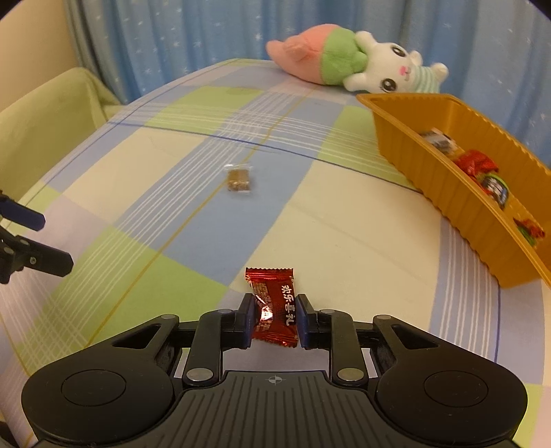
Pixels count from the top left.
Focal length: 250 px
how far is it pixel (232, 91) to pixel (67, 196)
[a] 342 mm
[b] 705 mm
a
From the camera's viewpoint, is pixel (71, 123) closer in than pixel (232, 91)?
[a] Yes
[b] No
b
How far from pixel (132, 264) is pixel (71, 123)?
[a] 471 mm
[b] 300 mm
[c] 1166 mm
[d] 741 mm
c
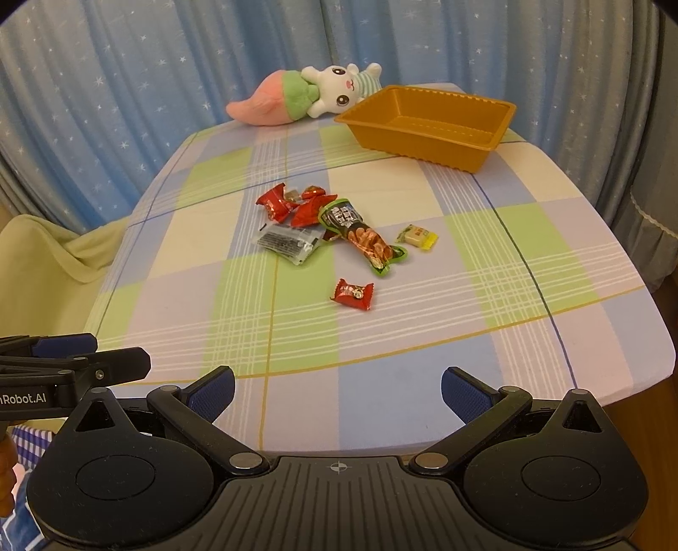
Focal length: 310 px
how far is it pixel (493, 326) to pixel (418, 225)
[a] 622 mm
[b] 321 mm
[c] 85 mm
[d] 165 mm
d
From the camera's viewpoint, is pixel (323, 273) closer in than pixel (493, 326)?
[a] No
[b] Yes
a
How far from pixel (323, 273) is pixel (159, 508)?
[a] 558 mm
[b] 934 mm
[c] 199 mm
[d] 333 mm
d
